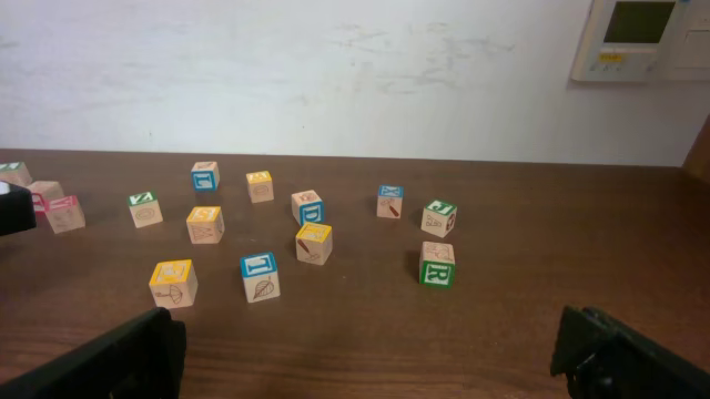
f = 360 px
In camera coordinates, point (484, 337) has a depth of 30.3 cm.
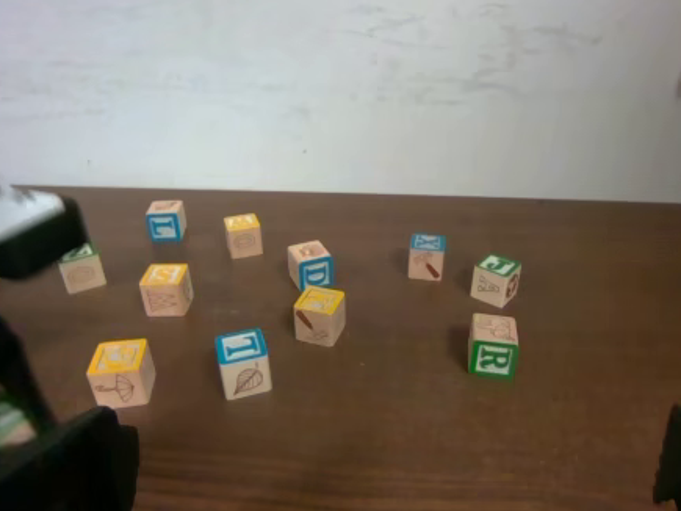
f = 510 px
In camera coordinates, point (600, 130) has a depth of 57.4 cm.
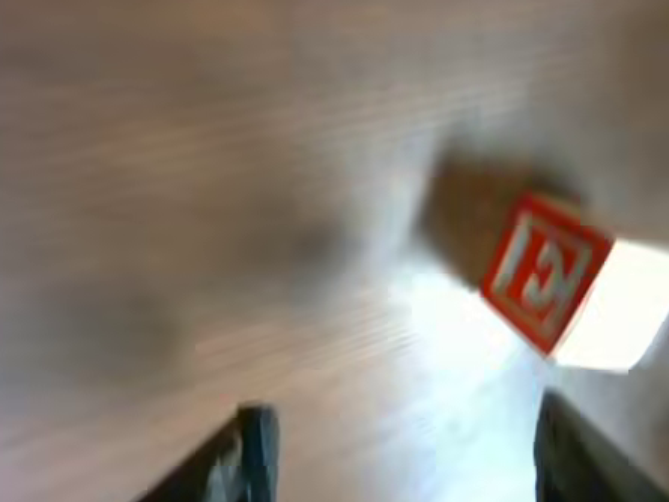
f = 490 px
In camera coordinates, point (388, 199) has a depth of 10.3 cm.
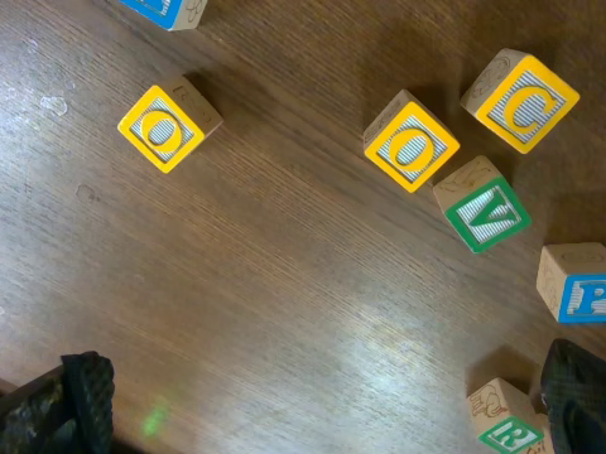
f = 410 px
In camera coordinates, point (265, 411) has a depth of 31.5 cm.
